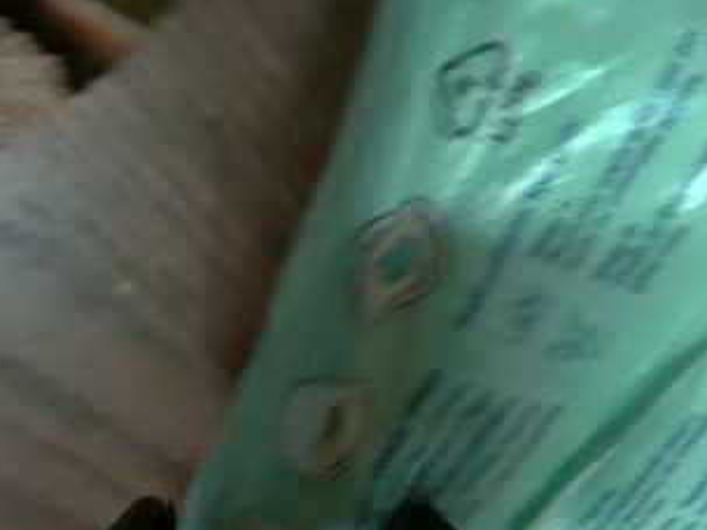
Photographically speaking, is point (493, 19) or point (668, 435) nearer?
point (493, 19)

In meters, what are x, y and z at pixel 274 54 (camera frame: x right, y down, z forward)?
(-0.009, -0.024, 0.085)

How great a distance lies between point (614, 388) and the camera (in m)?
0.099

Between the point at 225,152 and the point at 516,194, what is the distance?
3.4 centimetres

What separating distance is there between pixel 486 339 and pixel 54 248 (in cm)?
5.6

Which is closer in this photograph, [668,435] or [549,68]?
[549,68]

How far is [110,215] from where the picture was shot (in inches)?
3.68

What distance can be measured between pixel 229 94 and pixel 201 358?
0.039 metres

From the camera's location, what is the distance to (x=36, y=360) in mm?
104

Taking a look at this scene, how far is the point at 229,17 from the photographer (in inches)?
3.25

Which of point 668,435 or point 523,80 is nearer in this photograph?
point 523,80

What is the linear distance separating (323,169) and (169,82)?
2.1cm

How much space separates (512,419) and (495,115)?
0.128 ft

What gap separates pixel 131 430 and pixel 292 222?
43 millimetres

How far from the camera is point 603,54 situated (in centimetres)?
8.3

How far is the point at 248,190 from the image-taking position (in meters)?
0.093

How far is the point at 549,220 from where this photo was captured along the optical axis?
0.089m

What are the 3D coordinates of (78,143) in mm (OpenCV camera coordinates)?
(-33, -15, 88)

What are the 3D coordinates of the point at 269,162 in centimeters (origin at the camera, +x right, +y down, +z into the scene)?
(-1.0, -1.2, 9.2)

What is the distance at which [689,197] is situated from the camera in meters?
0.090

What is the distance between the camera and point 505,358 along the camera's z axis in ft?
0.312
